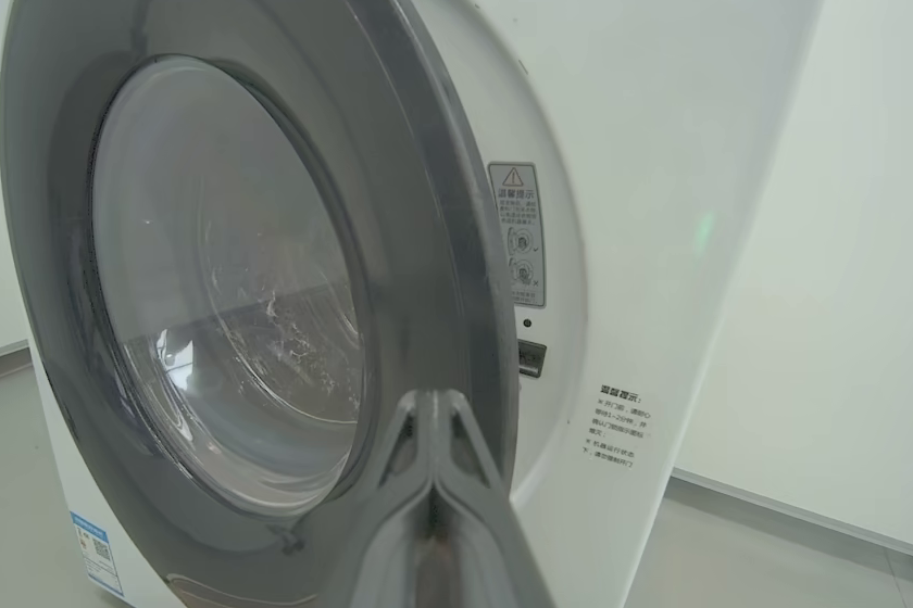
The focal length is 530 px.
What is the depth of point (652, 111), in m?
0.22
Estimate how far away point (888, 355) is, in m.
0.67
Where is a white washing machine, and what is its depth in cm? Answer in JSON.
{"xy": [383, 182], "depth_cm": 16.6}
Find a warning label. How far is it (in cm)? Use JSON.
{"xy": [513, 175], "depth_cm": 26.4}
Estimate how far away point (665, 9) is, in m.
0.20
